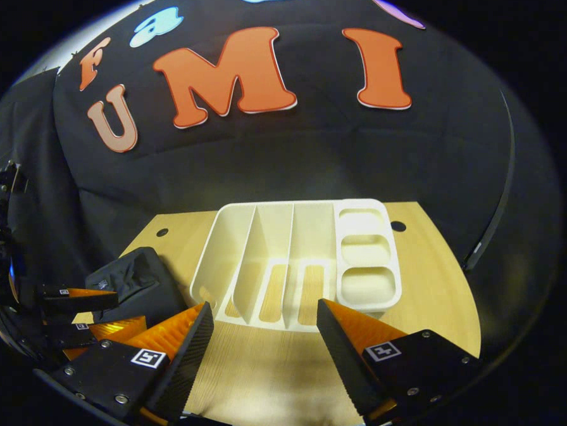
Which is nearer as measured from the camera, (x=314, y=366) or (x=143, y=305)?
(x=314, y=366)

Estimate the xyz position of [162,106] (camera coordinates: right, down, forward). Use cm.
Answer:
(-33.2, -36.3, 43.4)

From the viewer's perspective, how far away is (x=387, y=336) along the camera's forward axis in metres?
0.079

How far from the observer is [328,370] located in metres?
0.233

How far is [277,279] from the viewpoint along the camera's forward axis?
43.4cm

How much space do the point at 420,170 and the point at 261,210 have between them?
49.6 cm

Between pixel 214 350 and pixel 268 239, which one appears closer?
pixel 214 350

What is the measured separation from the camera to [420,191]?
55.4 centimetres

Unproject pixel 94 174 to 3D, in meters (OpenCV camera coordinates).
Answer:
(-0.808, -0.213, 0.579)

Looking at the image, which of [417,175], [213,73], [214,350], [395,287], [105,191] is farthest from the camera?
[105,191]

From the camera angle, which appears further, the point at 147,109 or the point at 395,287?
the point at 147,109

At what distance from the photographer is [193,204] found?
2.363ft

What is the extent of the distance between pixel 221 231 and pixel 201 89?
42.1 cm

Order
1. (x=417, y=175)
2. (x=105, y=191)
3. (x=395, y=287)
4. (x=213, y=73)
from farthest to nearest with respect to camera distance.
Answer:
1. (x=105, y=191)
2. (x=417, y=175)
3. (x=213, y=73)
4. (x=395, y=287)

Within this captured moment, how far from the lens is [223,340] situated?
302mm

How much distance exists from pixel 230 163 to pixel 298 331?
528 millimetres

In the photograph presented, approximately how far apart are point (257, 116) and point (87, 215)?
96.2 cm

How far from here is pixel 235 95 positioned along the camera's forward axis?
42.0 centimetres

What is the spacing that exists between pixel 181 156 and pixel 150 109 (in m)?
0.212

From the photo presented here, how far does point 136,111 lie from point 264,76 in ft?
1.366

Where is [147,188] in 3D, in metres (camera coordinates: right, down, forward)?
(-0.530, -0.119, 0.663)

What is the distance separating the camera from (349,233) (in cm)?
31.6

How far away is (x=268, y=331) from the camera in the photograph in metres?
0.321
